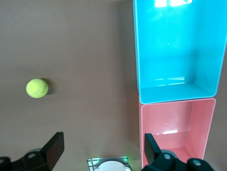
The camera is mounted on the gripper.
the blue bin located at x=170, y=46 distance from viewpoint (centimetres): 47.1
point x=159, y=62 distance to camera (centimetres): 49.2
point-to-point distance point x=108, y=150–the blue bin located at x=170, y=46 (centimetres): 51.8
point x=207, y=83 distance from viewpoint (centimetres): 45.6
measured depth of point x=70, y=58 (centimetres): 48.1
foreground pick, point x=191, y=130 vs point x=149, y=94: point x=149, y=94
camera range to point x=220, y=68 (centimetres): 39.8
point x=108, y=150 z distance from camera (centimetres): 64.3
